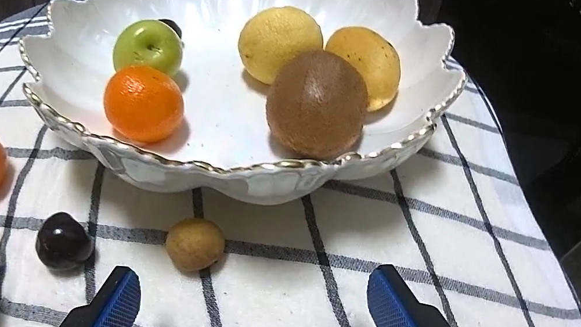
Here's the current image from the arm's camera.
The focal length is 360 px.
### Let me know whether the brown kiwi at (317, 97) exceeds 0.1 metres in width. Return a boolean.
False

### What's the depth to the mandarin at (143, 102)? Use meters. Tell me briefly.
Approximately 0.185 metres.

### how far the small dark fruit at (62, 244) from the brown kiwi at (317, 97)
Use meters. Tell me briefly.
Somewhere around 0.146 metres.

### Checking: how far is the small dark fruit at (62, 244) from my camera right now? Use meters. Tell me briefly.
The small dark fruit at (62, 244) sits about 0.150 metres away.

